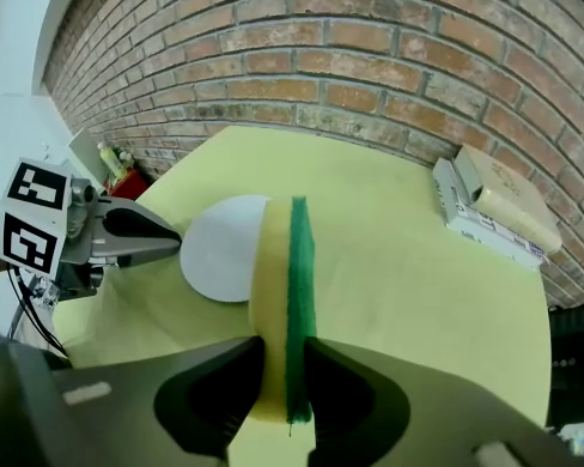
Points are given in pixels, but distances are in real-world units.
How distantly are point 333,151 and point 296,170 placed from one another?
0.105m

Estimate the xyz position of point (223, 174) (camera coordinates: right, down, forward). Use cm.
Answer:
(-12.6, -11.1, 31.9)

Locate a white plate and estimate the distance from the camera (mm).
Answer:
(221,266), 200 mm

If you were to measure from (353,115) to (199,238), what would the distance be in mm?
372

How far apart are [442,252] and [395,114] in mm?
271

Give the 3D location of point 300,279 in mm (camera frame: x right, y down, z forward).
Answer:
(6, 29, 112)

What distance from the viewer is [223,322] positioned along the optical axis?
0.544ft

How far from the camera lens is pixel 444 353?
13.7 cm

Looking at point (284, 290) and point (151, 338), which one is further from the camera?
point (151, 338)

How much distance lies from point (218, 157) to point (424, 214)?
1.311ft

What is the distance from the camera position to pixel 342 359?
65mm

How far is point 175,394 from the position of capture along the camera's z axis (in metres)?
0.036

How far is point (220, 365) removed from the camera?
0.185 ft

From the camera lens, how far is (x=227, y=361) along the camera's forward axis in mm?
61

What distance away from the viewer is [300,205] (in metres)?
0.137

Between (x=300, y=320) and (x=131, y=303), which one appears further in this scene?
(x=131, y=303)

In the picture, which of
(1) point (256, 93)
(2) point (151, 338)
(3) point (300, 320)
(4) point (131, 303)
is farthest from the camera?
(1) point (256, 93)

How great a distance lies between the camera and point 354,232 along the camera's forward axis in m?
0.233
